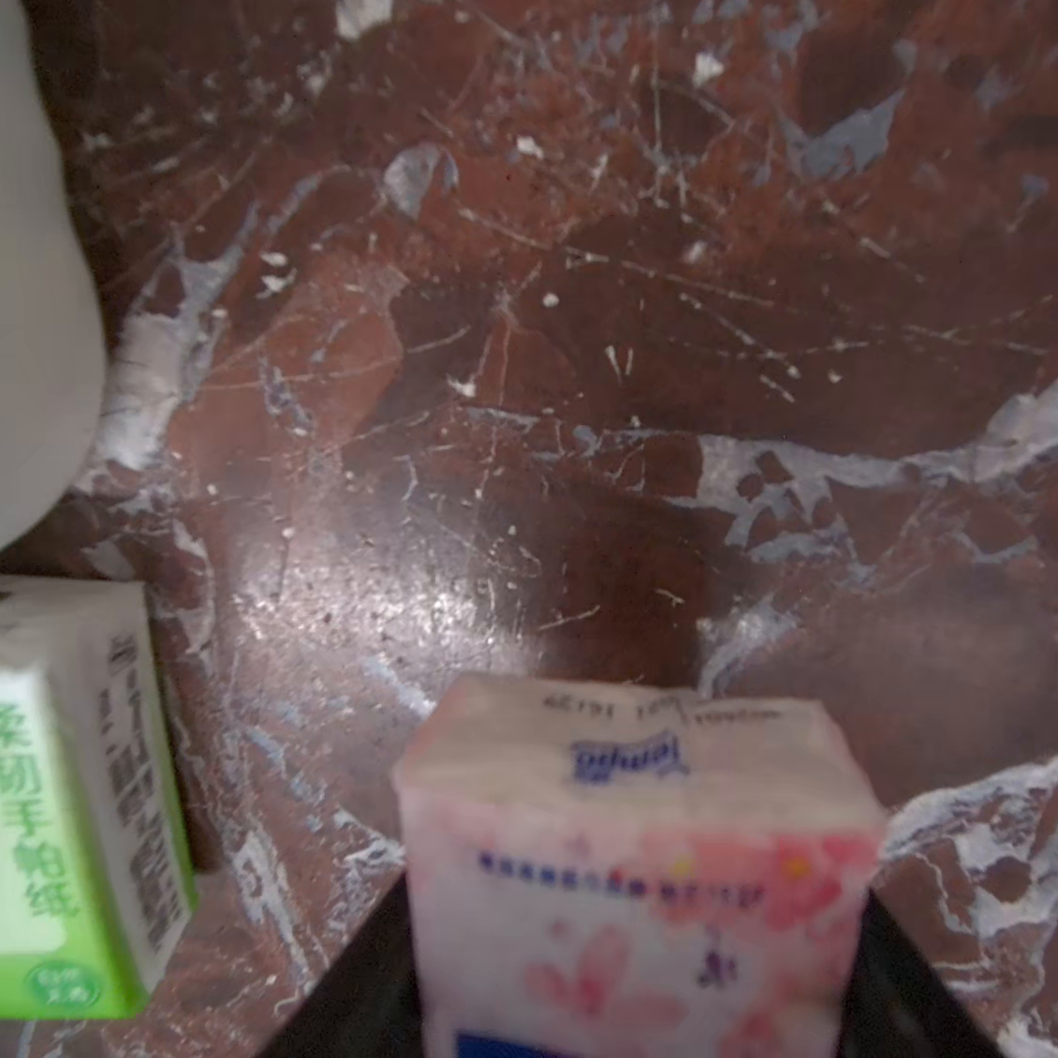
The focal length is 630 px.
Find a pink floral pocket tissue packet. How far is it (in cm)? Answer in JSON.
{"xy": [641, 837], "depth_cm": 6.2}
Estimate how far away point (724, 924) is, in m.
0.064
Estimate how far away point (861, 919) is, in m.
0.073
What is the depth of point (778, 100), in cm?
10.1
